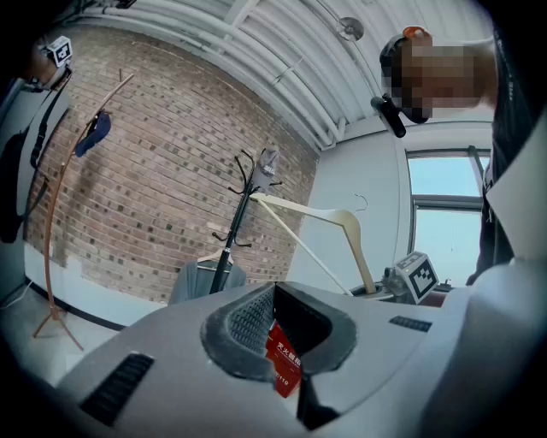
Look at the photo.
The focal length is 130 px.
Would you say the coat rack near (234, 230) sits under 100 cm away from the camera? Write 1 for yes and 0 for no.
1
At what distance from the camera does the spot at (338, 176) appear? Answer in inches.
Its depth is about 59.5 in.
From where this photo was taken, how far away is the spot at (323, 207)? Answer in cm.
I'd say 152.7 cm.
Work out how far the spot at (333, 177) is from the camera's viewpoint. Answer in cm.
Roughly 155.3 cm.
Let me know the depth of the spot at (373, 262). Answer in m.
Approximately 0.987 m.
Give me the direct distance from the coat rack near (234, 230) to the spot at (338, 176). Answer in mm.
That's roughly 1426 mm.
